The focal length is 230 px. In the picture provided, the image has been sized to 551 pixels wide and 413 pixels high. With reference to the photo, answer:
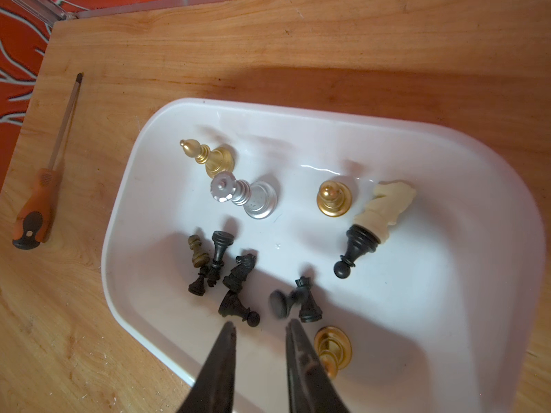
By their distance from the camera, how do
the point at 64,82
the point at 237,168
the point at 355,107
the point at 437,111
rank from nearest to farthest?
the point at 437,111, the point at 355,107, the point at 237,168, the point at 64,82

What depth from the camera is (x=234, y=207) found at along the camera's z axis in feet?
0.71

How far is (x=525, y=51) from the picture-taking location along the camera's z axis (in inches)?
6.20

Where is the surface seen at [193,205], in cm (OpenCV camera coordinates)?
(-8.5, -0.1, 23.4)

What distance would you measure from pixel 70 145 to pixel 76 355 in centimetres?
27.9

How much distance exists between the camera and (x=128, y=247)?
196 millimetres

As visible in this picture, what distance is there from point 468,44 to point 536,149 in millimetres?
80

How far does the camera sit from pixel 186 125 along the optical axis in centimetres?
19.3

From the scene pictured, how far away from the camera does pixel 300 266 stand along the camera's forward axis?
0.19 m

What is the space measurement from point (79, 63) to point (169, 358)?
1.523ft

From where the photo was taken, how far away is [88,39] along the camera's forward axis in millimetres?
365

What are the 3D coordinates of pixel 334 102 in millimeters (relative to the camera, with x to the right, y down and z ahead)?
(50, -83, 198)

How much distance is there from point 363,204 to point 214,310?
15.6 cm

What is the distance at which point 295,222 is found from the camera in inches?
7.61

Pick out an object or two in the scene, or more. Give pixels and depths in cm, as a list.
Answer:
- cream knight (386, 209): 15.8 cm
- gold pawn (332, 198): 16.0 cm
- big black pawn (353, 250): 15.9 cm
- gold bishop (211, 157): 20.3 cm
- white box (439, 286): 15.3 cm
- screwdriver (42, 185): 31.9 cm

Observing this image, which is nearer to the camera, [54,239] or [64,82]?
[54,239]

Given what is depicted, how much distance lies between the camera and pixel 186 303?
8.52 inches

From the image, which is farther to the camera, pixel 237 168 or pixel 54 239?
pixel 54 239
